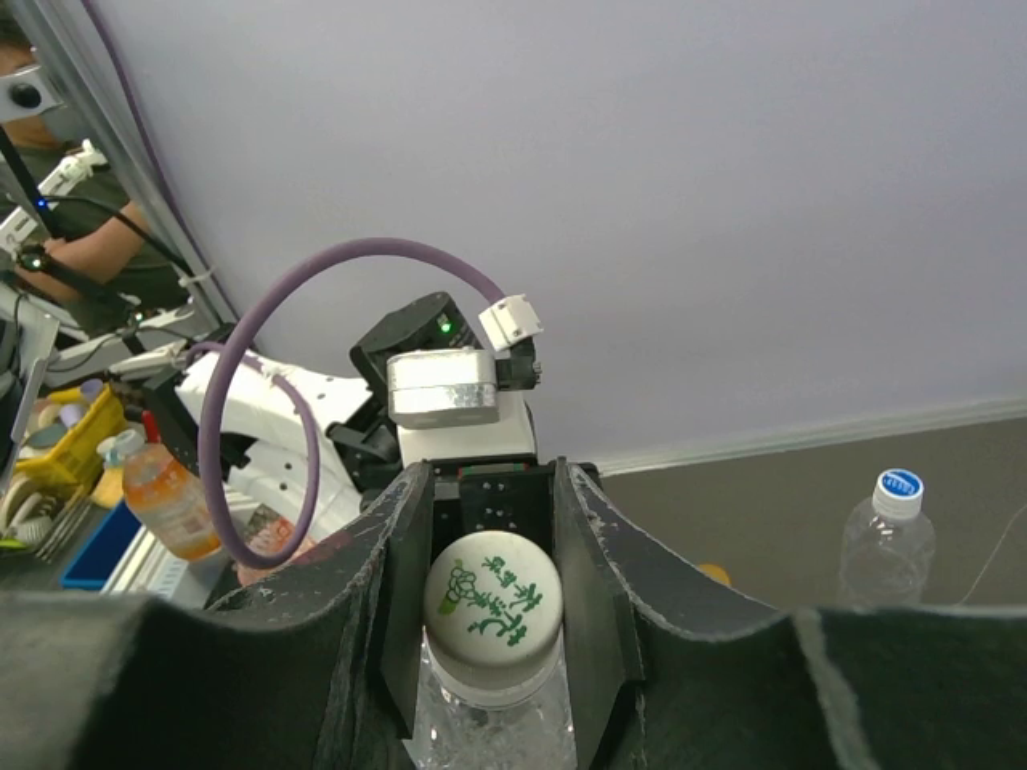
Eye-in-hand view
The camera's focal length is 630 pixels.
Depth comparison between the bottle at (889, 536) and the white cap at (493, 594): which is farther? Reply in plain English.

The more distant is the bottle.

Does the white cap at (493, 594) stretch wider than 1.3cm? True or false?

True.

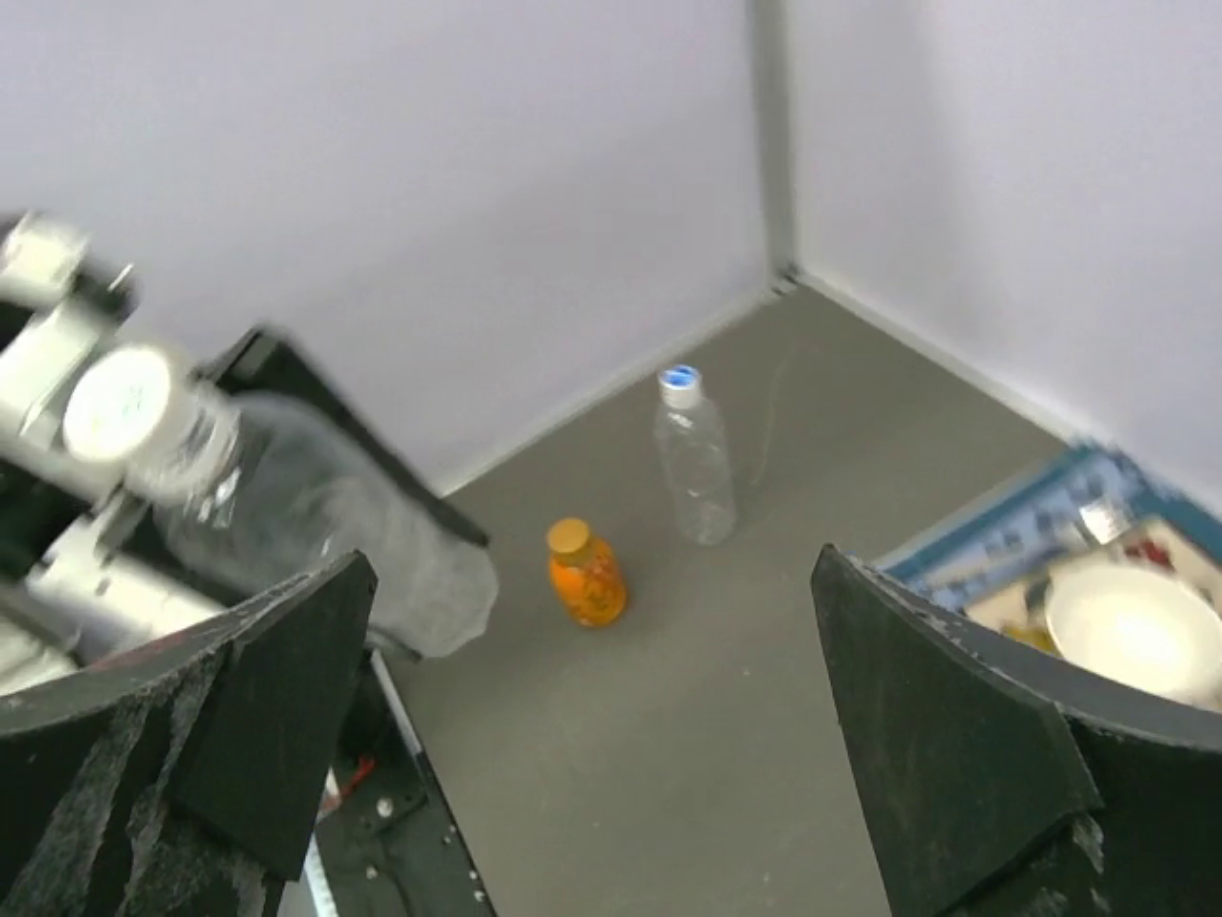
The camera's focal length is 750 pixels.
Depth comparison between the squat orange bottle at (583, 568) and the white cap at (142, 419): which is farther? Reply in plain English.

The more distant is the squat orange bottle.

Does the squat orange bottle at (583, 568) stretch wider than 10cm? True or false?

False.

